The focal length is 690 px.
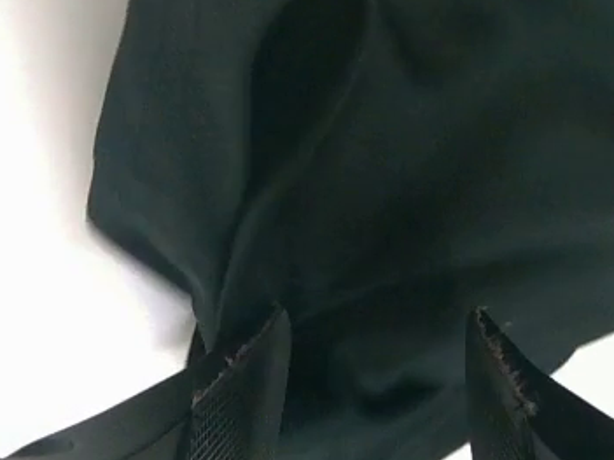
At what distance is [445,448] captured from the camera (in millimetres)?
216

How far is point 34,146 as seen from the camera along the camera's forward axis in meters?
0.129

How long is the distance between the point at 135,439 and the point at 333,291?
84 millimetres

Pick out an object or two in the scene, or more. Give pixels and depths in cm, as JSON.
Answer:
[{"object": "shorts", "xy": [418, 167], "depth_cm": 15.1}]

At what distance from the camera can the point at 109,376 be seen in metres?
0.171

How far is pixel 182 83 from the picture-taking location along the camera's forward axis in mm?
122

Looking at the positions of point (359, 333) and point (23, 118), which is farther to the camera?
point (359, 333)

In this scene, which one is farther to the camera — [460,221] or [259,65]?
[460,221]

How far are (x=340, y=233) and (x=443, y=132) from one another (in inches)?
1.26

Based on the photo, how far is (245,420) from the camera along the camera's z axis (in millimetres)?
108

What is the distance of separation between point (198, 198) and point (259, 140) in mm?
16

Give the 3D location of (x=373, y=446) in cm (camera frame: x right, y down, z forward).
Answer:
(1.9, 6.3, 19.8)

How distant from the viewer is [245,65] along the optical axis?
0.122m

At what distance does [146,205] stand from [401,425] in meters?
0.099

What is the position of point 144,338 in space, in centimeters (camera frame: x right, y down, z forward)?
(-3.8, 2.6, 16.7)

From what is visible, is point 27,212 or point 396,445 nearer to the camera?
point 27,212

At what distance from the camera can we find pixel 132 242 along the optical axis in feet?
0.471

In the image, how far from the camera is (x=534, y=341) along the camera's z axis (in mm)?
188
